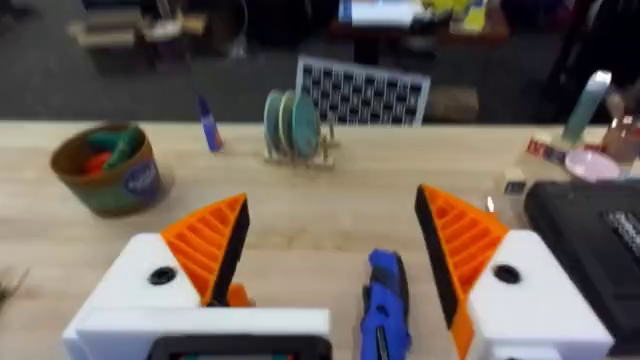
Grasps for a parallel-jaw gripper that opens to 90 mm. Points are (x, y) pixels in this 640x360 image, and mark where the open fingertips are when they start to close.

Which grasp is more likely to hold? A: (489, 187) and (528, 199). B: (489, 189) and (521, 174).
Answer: B

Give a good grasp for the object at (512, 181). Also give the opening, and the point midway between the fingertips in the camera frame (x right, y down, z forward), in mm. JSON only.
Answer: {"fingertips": [[493, 178], [531, 191]], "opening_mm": 58, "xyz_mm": [303, 16, 592]}

